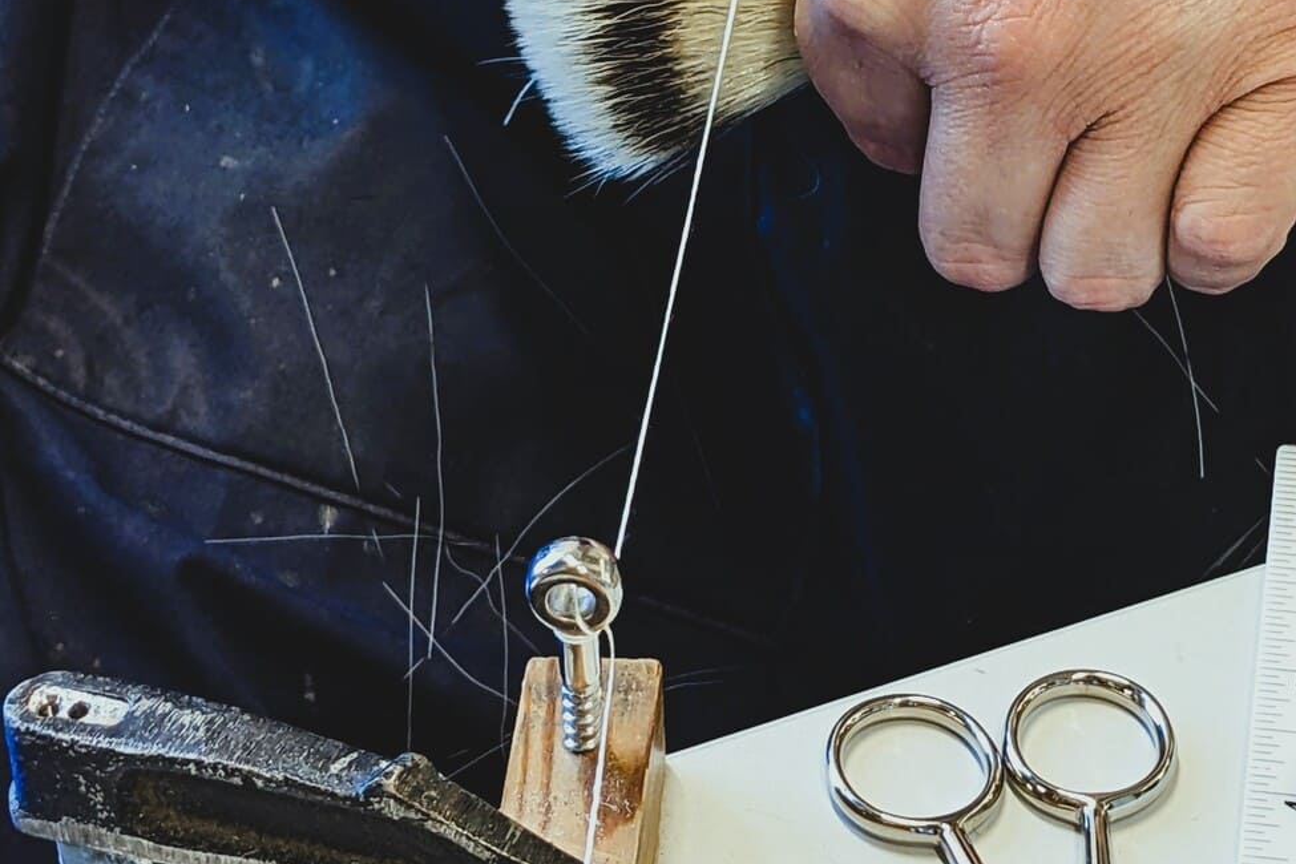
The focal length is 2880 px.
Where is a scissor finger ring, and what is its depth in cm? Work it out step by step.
Location: (896, 819)
Edge pixels: (828, 760), (1004, 775)
Apparent span = sqrt((1004 - 828)^2 + (775 - 760)^2) = 177 px
True span: about 2.8 cm
Distance = focal length * true span / apparent span = 2880 * 2.8 / 177 = 45.6 cm
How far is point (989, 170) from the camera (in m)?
0.447
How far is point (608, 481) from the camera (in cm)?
54.3
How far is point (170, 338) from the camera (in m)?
0.525
